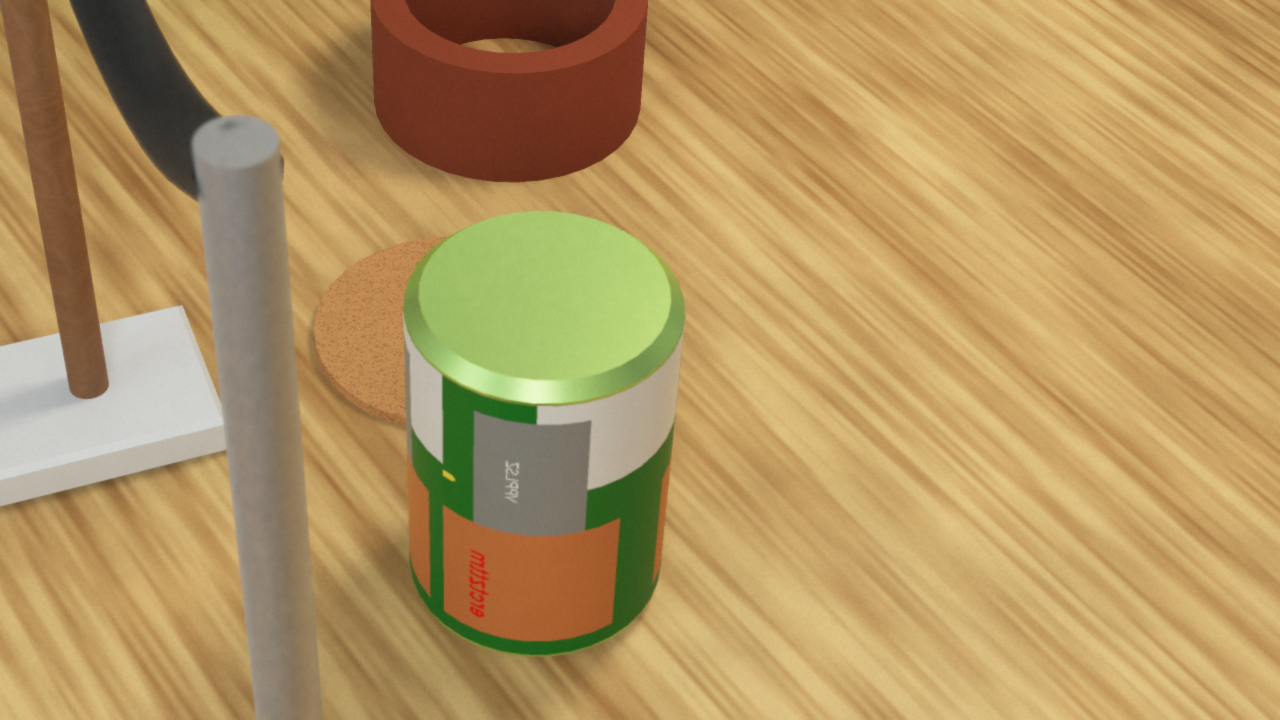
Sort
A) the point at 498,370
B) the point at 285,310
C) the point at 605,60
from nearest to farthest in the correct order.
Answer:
the point at 285,310
the point at 498,370
the point at 605,60

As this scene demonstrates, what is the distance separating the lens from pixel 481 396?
53.6cm

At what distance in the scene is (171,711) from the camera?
58.9cm

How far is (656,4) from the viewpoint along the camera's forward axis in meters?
0.85

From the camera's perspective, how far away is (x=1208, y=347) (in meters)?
0.72

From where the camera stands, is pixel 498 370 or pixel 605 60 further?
pixel 605 60

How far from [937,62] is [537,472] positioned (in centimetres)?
34.5

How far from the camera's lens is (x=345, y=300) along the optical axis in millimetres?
707

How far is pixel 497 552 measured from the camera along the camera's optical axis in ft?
1.89

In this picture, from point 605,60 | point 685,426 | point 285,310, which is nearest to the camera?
point 285,310

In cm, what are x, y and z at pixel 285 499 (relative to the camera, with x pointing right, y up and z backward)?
(-5.8, -2.3, -34.9)

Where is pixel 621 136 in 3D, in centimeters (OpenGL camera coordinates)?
(-0.7, 8.2, -77.8)

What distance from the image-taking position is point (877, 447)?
26.68 inches

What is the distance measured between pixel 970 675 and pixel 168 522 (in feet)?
0.79

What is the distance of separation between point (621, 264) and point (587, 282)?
12mm

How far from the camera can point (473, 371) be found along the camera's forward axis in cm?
53.7

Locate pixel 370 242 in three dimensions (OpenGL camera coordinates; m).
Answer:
(-0.093, 0.040, -0.734)

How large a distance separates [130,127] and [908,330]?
40.1cm

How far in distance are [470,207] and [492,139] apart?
0.03m

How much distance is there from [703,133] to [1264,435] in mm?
231

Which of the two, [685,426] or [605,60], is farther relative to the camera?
[605,60]

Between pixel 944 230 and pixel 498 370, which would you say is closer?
pixel 498 370

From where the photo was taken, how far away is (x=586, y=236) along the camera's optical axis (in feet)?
1.89
